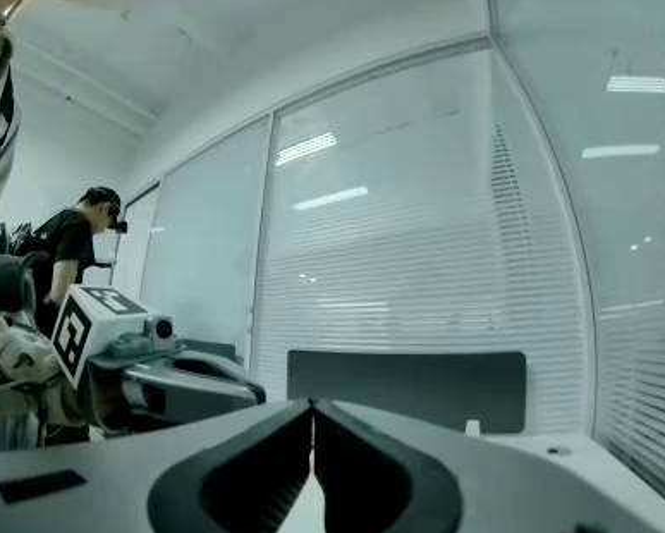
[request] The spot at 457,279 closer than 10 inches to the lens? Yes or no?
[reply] no
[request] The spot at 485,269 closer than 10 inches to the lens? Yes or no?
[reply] no
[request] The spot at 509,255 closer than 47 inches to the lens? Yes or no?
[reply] yes
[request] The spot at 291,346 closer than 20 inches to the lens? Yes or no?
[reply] no
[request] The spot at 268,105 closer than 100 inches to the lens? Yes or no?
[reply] yes
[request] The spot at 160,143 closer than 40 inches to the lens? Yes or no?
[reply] no
